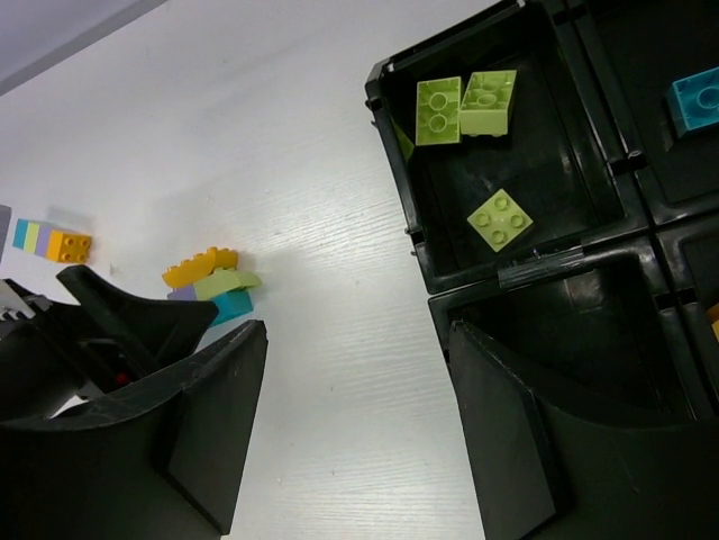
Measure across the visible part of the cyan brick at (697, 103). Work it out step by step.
Actual size ≈ 3.3 cm
Edge pixels: (689, 76), (706, 128)
Size in the image = √((706 − 689)² + (128 − 76)²) = 55 px
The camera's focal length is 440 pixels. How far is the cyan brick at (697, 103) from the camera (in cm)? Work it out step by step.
Depth = focal length × actual size / size in the image = 440 × 3.3 / 55 = 26.4 cm
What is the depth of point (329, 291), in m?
0.371
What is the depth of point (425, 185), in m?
0.318
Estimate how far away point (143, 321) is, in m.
0.297
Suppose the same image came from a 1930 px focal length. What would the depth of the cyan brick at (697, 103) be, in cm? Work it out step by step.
Depth = focal length × actual size / size in the image = 1930 × 3.3 / 55 = 115.8 cm
